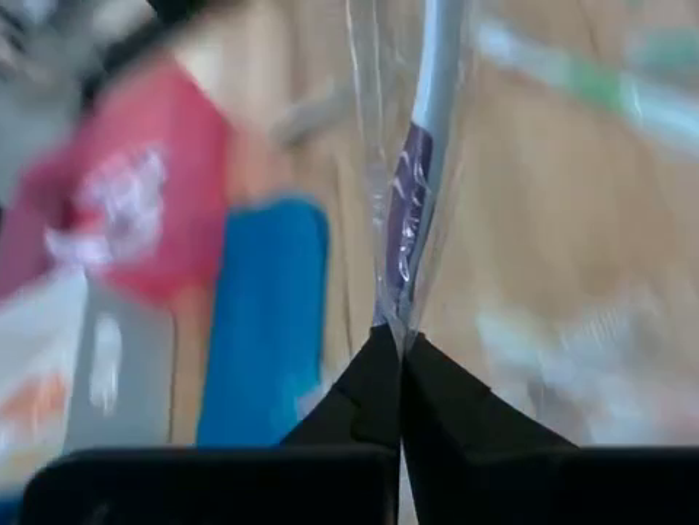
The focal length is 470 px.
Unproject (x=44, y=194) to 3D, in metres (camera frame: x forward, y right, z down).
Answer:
(0.518, -0.335, -0.074)

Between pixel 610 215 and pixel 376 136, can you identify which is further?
pixel 376 136

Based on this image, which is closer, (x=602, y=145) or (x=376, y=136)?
(x=602, y=145)

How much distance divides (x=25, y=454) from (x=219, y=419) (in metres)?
0.15

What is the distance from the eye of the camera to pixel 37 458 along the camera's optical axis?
349mm

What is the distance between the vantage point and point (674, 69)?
238mm

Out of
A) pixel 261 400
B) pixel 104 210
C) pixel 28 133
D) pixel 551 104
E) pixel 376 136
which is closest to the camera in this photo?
pixel 551 104

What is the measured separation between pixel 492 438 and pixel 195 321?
0.34 meters

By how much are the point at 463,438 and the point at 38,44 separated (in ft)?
15.46

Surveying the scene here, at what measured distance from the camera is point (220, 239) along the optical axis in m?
0.38

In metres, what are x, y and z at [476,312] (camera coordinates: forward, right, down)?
(0.251, 0.068, 0.027)

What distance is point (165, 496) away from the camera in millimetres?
36

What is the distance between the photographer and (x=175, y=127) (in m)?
0.37

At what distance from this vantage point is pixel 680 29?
245 millimetres

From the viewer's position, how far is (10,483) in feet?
1.11

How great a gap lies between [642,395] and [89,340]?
0.31 metres

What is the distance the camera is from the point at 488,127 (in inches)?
11.33
